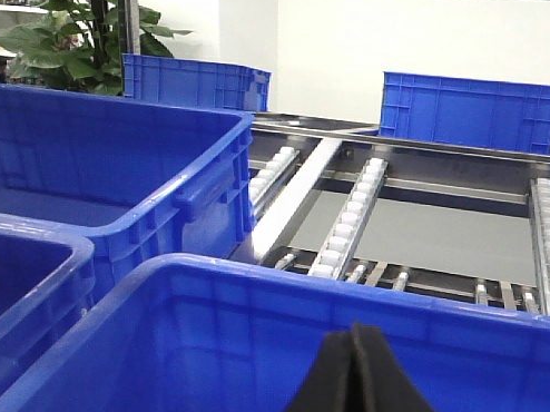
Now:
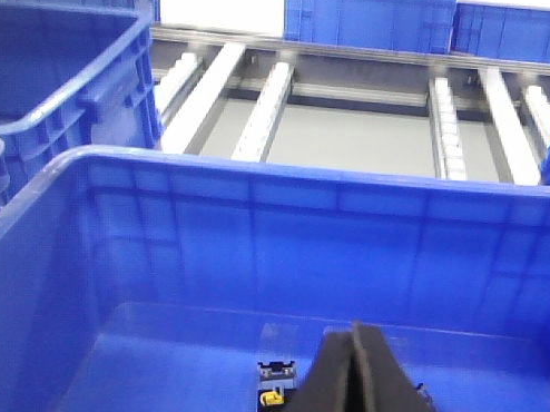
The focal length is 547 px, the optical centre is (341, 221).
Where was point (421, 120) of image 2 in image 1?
[521, 221]
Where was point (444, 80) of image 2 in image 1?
[547, 181]
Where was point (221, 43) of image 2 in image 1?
[318, 137]
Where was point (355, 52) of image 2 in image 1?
[452, 149]
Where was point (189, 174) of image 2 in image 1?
[270, 289]
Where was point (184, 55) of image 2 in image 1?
[283, 148]
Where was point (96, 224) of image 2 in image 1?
[172, 333]
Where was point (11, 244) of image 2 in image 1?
[81, 361]
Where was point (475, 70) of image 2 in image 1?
out of view
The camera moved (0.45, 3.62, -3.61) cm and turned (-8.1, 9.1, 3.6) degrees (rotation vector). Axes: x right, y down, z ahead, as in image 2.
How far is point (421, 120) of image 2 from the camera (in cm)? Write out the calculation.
Same point in image 1: (521, 221)
Lens distortion: small
Without the rotation = (521, 221) rotated by (8.1, -9.1, -3.6) degrees = (427, 136)
Disparity in y = 136 - 120 = 16 px
Pixels from centre = 136 - 221 = -85 px
Depth = (focal length · move down - pixels from centre · move ahead) / disparity = (547 · 3.62 - (-85) · (-3.61)) / 16 = (1980.14 - 306.85) / 16 = 1673.29 / 16 = 104.6 cm
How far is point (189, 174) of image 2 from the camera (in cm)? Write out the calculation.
Same point in image 1: (270, 289)
Lens distortion: small
Without the rotation = (270, 289) rotated by (8.1, -9.1, -3.6) degrees = (182, 219)
Disparity in y = 219 - 174 = 45 px
Pixels from centre = 219 - 221 = -2 px
Depth = (focal length · move down - pixels from centre · move ahead) / disparity = (547 · 3.62 - (-2) · (-3.61)) / 45 = (1980.14 - 7.22) / 45 = 1972.92 / 45 = 43.8 cm
